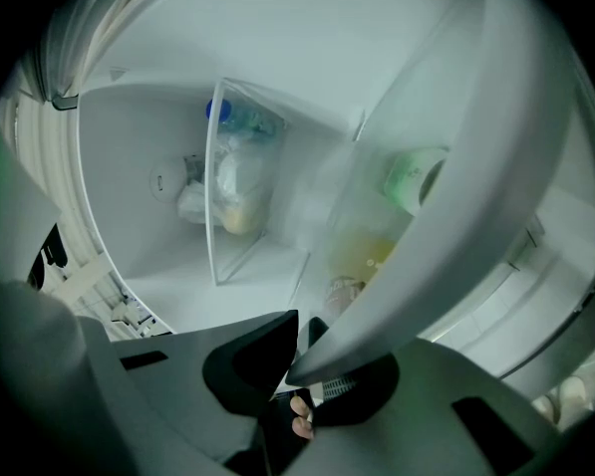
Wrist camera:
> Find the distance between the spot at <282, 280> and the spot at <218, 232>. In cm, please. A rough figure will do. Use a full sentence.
The actual distance between the spot at <282, 280> and the spot at <218, 232> is close to 30 cm.
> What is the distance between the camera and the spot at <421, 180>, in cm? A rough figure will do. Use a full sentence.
From the lens, the spot at <421, 180> is about 13 cm away.
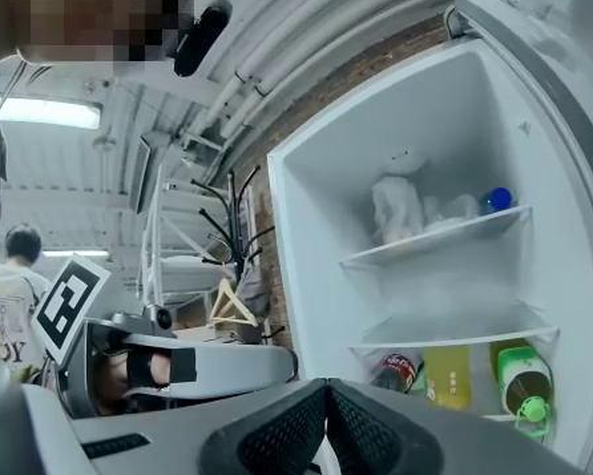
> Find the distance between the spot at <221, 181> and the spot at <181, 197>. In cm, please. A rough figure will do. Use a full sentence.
The actual distance between the spot at <221, 181> and the spot at <181, 197> is close to 93 cm.
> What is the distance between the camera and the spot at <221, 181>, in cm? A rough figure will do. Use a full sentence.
From the lens, the spot at <221, 181> is about 208 cm away.
